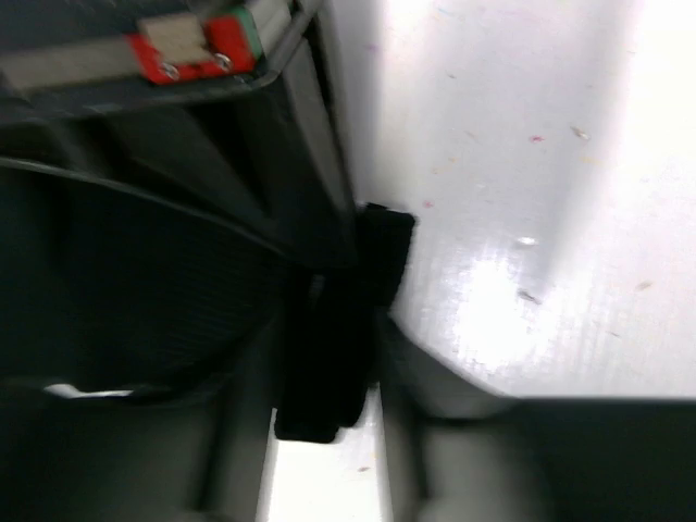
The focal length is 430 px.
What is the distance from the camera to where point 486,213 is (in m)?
0.152

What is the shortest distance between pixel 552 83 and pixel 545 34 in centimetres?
1.6

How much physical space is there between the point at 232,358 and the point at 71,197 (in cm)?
10.8

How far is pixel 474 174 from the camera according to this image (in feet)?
0.493

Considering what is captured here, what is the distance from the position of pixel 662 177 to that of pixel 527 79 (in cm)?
5.7

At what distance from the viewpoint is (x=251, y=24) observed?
6.7cm

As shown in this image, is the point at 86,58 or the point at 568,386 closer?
the point at 86,58

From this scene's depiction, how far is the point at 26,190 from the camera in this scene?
6.15 inches

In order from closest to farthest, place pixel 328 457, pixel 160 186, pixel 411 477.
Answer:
pixel 411 477 < pixel 160 186 < pixel 328 457

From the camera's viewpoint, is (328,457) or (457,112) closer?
(457,112)

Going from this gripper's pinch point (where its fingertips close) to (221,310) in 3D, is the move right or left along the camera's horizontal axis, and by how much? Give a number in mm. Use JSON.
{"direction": "left", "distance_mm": 41}

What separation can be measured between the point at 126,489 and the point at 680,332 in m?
0.176

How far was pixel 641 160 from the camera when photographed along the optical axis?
143mm

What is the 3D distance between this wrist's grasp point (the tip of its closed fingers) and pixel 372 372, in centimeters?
3.2

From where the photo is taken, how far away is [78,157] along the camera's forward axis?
10.3 cm

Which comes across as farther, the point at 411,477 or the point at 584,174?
the point at 584,174

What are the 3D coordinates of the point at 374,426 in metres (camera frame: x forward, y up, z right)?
(0.168, -0.064, 0.011)

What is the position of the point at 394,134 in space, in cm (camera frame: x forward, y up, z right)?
(15.1, 4.6, 1.7)

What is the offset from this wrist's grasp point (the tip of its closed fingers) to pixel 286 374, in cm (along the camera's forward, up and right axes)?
(1.4, -2.5, -1.7)

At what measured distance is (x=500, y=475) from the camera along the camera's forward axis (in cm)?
3.3

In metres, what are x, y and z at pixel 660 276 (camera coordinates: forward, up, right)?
(0.148, -0.005, 0.110)

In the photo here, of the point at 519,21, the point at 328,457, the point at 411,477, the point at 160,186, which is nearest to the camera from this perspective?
the point at 411,477

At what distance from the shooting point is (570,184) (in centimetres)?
14.7

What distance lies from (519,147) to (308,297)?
0.300ft

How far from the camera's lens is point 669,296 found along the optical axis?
5.84 inches

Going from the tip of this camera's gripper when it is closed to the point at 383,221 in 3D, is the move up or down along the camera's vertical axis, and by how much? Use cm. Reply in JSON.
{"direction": "up", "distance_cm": 3.3}
